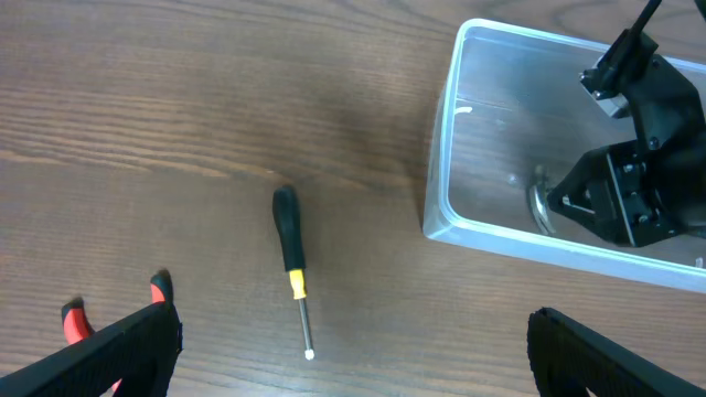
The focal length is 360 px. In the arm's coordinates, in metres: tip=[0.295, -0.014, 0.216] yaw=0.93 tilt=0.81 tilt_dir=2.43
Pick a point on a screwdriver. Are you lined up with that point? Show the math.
Screwdriver: pixel (285, 203)
Where the gripper would land, going straight down: (330, 329)
Error right in the image: about -0.047 m
Error up in the image: about 0.108 m
Image right, in the arm's axes = (cos(yaw), sin(yaw)) = (cos(0.93), sin(0.93)) = (0.598, 0.802)
Image up, in the arm's axes = (-sin(yaw), cos(yaw)) = (-0.802, 0.598)
Move = error right * image right + error up * image up = -0.047 * (0.598, 0.802) + 0.108 * (-0.802, 0.598) = (-0.115, 0.027) m
New position = tip + move = (0.295, -0.014) + (-0.115, 0.027) = (0.180, 0.013) m
Distance to move = sqrt((-0.115)^2 + 0.027^2) = 0.118 m
Lined up (within 0.02 m)? 0.118 >= 0.02, so no
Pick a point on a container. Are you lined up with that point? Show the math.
Container: pixel (521, 119)
Where the gripper would land, going straight down: (330, 329)
Error right in the image: about 0.196 m
Error up in the image: about 0.215 m
Image right, in the arm's axes = (cos(yaw), sin(yaw)) = (cos(0.93), sin(0.93)) = (0.598, 0.802)
Image up, in the arm's axes = (-sin(yaw), cos(yaw)) = (-0.802, 0.598)
Move = error right * image right + error up * image up = 0.196 * (0.598, 0.802) + 0.215 * (-0.802, 0.598) = (-0.055, 0.286) m
New position = tip + move = (0.295, -0.014) + (-0.055, 0.286) = (0.240, 0.272) m
Distance to move = sqrt((-0.055)^2 + 0.286^2) = 0.291 m
Lined up (within 0.02 m)? 0.291 >= 0.02, so no
